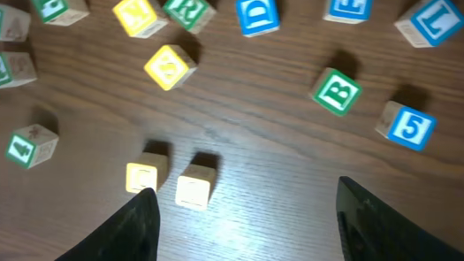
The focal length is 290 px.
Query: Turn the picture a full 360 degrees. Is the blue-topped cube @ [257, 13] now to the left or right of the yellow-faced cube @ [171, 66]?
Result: right
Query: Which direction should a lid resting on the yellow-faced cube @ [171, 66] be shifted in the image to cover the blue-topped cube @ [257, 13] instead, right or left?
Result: right
